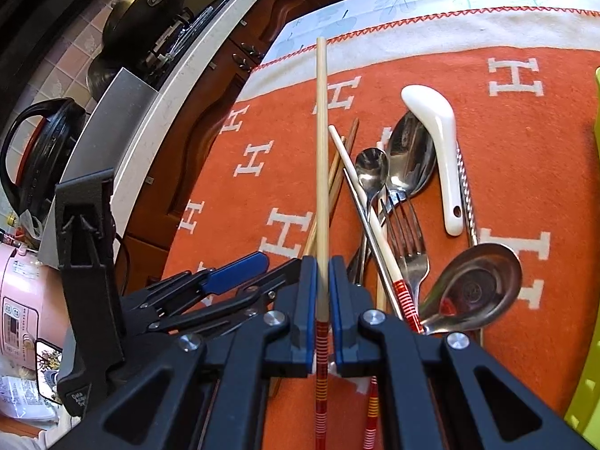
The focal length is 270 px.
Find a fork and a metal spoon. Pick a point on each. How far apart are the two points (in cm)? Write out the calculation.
Fork: pixel (405, 240), depth ≈ 16.8 cm
Metal spoon: pixel (370, 163), depth ≈ 18.6 cm
Offset across the image ≈ 5.4 cm
Depth offset = 18.6 - 16.8 = 1.8 cm
Total distance = sqrt(offset across the image^2 + depth offset^2) = sqrt(5.4^2 + 1.8^2) = 5.7 cm
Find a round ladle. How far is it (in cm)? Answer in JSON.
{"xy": [480, 282], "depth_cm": 11.6}
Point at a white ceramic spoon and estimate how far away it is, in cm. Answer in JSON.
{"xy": [426, 102], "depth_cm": 17.2}
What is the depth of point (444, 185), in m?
0.156
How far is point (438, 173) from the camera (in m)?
0.173
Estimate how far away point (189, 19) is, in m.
0.592
